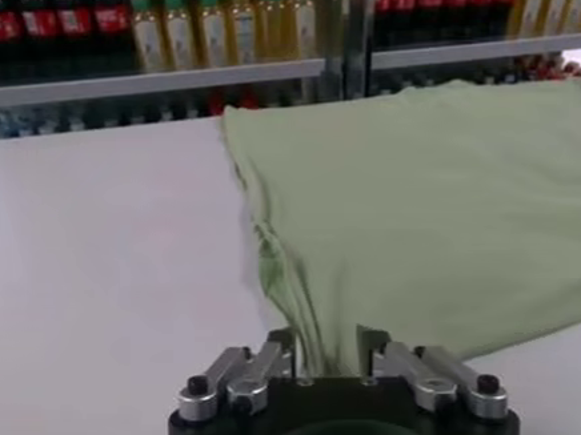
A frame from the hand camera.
[request] Of the spot at pixel (147, 311) and the spot at pixel (276, 27), which has the smaller depth? Tell me briefly.
[reply] The spot at pixel (147, 311) is in front.
[request] Distance of the spot at pixel (12, 357) from the lens? Tell me briefly.
[reply] It's roughly 26.0 centimeters from the lens.
[request] distance from camera to the spot at pixel (189, 244)? Tell me briefly.
[reply] About 34.7 centimeters.
[request] Between the spot at pixel (73, 149) and the spot at pixel (96, 117), which is further from where the shot was taken? Tell me briefly.
[reply] I'd go with the spot at pixel (96, 117).
[request] Tell me the distance from the camera to the spot at pixel (468, 190). Tell me briefly.
[reply] About 38.1 centimeters from the camera.
[request] Find the distance between the spot at pixel (96, 117) and the spot at pixel (468, 190). Tell me briefly.
[reply] Around 107.7 centimeters, point to point.
